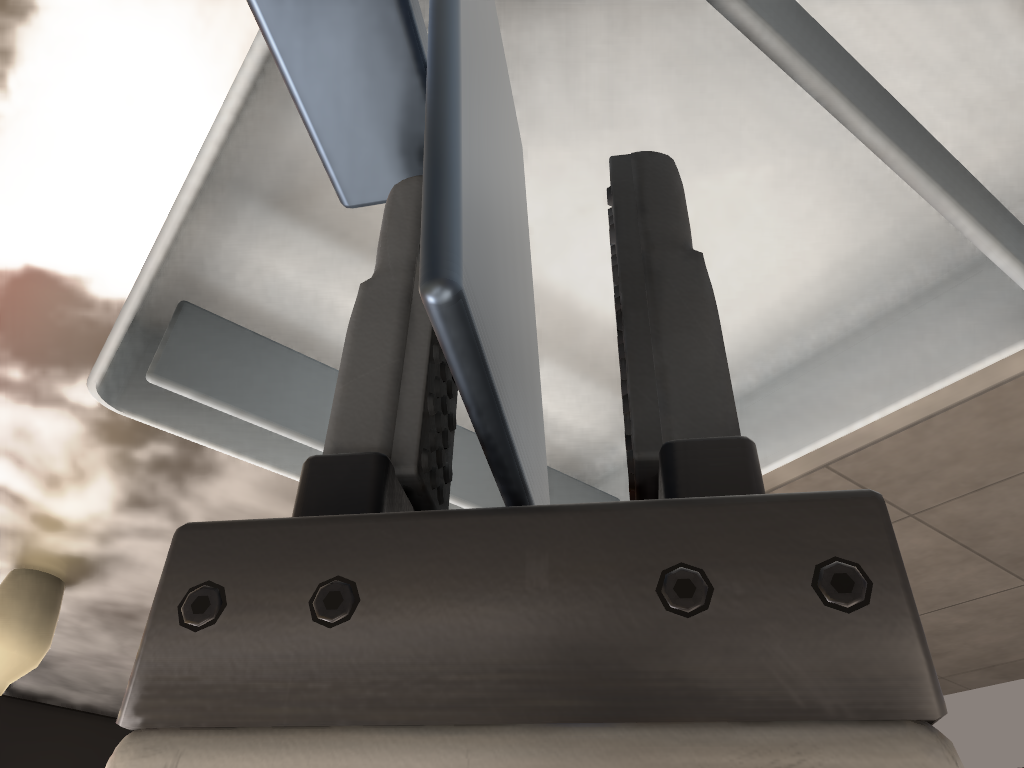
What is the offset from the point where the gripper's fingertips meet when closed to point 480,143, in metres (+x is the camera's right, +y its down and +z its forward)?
(-0.007, 0.008, -0.056)

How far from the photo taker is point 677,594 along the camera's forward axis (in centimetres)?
6.5

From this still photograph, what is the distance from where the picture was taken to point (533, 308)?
0.11m

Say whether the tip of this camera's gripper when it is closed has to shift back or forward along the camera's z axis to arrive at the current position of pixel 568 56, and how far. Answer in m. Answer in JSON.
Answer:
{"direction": "forward", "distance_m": 0.023}

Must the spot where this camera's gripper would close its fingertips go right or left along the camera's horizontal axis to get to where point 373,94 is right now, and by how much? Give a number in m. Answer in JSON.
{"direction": "left", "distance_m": 0.025}

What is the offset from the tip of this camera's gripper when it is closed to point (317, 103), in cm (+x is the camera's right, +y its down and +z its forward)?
(-3.4, -1.3, -1.0)

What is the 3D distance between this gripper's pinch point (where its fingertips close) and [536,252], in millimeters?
64

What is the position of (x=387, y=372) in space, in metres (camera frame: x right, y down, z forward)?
(-0.016, -0.001, 0.098)

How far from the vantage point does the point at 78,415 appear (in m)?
0.27

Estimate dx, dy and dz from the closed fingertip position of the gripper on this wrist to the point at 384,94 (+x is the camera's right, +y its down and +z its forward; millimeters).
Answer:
(-23, -14, -11)

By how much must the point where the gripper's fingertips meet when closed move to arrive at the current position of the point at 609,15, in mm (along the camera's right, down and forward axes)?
(15, -39, 17)

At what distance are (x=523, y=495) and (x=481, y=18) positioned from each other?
55 millimetres

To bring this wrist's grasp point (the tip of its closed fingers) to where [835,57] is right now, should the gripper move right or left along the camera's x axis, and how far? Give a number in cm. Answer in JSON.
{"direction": "right", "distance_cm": 4.5}

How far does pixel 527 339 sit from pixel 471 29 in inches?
1.39

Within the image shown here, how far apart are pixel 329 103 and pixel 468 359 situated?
7.8 centimetres

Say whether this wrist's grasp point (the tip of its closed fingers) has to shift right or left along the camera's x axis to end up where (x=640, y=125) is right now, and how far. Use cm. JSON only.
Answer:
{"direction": "right", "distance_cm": 2.4}

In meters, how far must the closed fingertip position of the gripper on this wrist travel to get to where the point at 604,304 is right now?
0.08

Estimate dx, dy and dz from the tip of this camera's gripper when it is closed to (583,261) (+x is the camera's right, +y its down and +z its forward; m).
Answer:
(0.014, -0.001, 0.066)

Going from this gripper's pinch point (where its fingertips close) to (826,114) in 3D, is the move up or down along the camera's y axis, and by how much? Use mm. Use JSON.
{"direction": "up", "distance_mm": 26}

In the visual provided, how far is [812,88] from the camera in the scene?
0.10 metres
